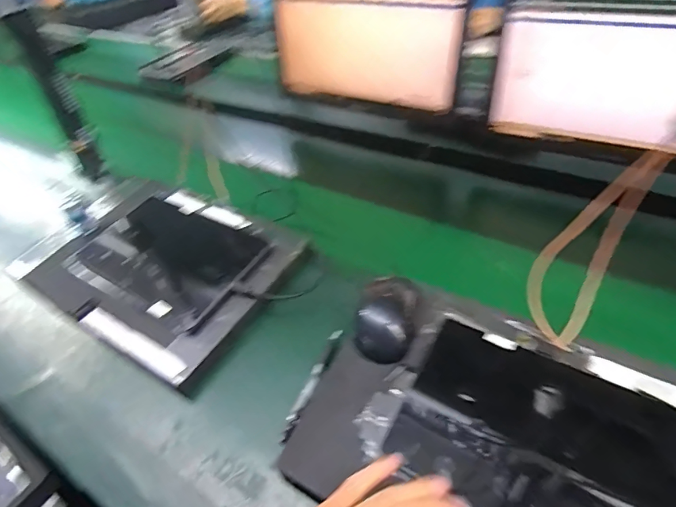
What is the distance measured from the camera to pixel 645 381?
434mm

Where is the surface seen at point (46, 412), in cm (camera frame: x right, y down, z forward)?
(-32.6, 17.8, 46.6)

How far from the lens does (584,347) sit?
1.530ft

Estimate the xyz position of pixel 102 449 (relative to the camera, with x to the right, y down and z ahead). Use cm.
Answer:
(-24.4, 20.2, 43.4)

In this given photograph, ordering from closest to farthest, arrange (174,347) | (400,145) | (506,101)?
(174,347) < (506,101) < (400,145)

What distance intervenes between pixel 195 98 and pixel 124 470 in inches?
39.15

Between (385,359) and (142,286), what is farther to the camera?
(142,286)

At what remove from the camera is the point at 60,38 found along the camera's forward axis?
1346 mm

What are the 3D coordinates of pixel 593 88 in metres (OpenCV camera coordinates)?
(0.361, -0.236, 0.648)

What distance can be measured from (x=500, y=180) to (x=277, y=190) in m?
0.408

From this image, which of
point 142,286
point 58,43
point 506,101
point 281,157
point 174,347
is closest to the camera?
point 174,347

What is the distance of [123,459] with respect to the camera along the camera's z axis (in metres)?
0.430

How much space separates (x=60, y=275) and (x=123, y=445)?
28.6cm

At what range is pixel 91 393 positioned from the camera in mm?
486

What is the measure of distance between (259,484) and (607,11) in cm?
68.4

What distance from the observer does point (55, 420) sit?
459 millimetres

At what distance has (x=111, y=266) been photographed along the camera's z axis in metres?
0.580

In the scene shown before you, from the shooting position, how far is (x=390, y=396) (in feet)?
1.442

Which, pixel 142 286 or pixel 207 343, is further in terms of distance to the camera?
pixel 142 286

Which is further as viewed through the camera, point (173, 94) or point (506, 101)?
point (173, 94)

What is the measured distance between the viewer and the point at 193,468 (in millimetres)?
424

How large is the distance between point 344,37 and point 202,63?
63.0 cm

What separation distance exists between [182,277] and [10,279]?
0.945ft
